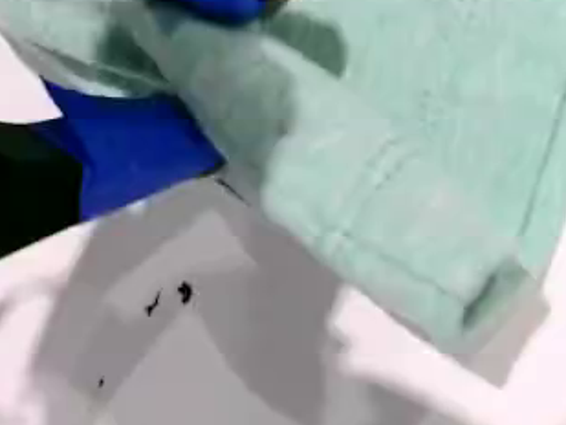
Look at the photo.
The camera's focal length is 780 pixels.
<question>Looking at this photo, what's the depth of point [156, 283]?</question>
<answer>I'd say 5.4 inches.</answer>
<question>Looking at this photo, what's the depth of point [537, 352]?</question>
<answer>I'd say 4.2 inches.</answer>
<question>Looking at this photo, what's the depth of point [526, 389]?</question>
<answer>I'd say 4.2 inches.</answer>
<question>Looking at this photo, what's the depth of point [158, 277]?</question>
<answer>I'd say 5.4 inches.</answer>
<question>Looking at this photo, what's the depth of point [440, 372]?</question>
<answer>I'd say 4.4 inches.</answer>
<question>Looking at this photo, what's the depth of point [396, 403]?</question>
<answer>I'd say 4.5 inches.</answer>
